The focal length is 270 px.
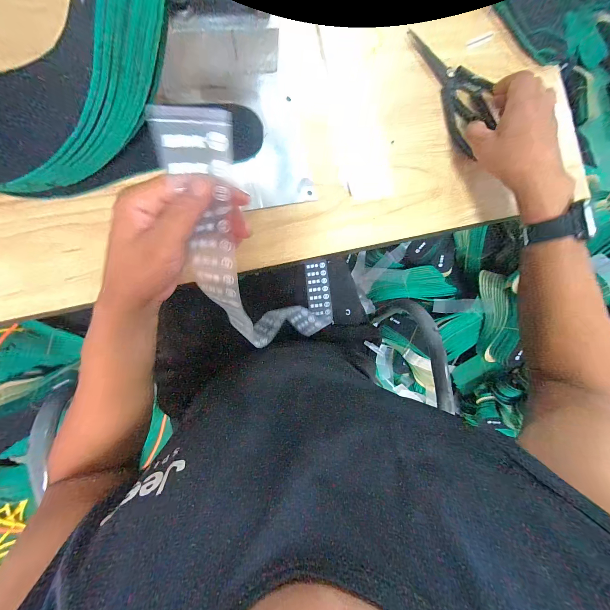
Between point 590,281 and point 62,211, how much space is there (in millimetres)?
556

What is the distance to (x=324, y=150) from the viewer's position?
0.317 metres

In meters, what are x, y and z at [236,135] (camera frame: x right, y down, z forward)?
(-0.077, -0.190, 0.298)

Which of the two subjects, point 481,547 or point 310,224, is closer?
point 481,547

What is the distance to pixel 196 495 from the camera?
0.260 metres

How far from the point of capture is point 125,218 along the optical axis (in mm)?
186

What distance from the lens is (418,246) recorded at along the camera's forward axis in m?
0.844

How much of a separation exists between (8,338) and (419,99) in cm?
126.6

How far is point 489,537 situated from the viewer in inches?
7.85

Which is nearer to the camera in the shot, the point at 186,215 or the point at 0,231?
the point at 186,215

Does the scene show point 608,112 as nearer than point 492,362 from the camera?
No

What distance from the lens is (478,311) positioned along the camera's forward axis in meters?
0.783

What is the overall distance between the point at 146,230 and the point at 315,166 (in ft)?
0.692

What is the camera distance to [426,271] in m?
0.862

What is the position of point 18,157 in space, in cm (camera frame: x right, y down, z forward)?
(-29.7, -15.3, 27.6)

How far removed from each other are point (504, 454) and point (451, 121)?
37.6 centimetres

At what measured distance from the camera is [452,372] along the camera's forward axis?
0.879 metres

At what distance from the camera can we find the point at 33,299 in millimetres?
273

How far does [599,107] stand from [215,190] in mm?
1784

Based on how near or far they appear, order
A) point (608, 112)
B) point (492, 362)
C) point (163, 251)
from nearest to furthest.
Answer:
point (163, 251)
point (492, 362)
point (608, 112)

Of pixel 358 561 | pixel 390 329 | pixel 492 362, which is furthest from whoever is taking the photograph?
pixel 390 329

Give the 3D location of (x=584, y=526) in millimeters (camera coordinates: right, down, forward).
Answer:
(168, 133, 160)

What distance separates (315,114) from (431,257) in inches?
26.17
